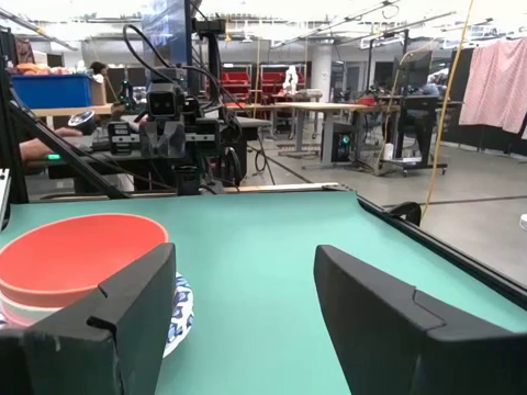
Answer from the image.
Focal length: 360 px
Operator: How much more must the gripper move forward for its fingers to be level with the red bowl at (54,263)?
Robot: The red bowl at (54,263): 0.221 m.
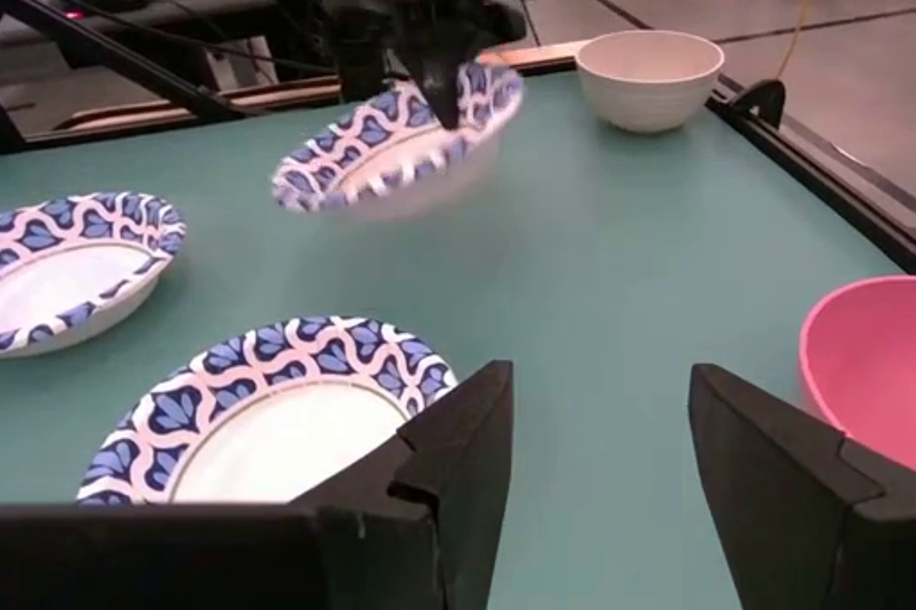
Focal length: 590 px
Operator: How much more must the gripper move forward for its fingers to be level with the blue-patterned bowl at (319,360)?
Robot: The blue-patterned bowl at (319,360): 0.224 m.
